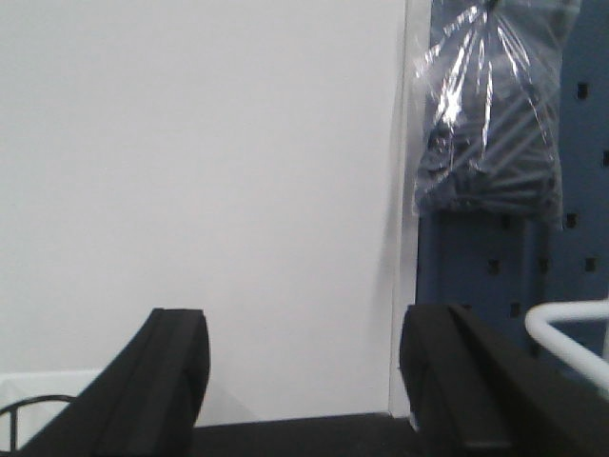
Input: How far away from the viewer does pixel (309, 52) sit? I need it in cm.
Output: Approx. 55.9 cm
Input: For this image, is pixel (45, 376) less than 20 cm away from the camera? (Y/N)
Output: N
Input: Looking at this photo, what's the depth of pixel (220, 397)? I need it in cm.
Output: Approx. 59.9 cm
